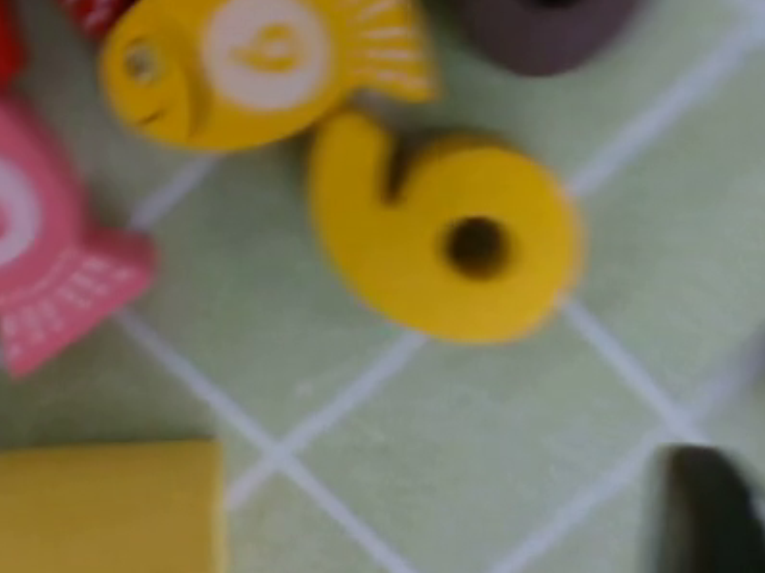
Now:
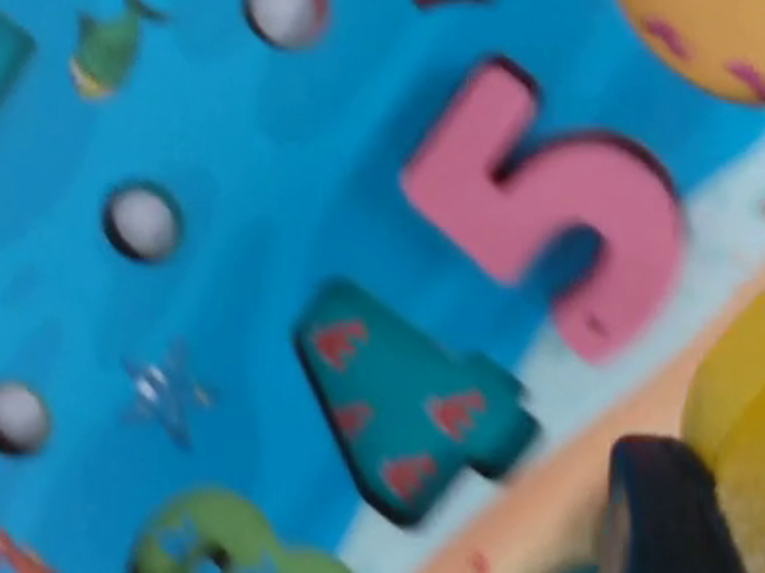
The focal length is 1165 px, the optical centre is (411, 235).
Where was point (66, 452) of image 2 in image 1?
out of view
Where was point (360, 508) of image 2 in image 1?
out of view
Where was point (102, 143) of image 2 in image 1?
out of view
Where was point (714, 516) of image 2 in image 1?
on the gripper
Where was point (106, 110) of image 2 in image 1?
out of view
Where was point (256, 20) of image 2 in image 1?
out of view
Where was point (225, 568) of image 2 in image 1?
out of view
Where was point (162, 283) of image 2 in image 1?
out of view
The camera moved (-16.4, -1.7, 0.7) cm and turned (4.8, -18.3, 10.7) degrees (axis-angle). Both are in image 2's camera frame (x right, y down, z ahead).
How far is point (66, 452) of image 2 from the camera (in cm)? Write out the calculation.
Same point in image 1: out of view, so can't triangulate
Estimated depth ≈ 17.7 cm
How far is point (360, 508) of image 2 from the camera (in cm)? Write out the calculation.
Same point in image 1: out of view, so can't triangulate
Estimated depth ≈ 17.4 cm
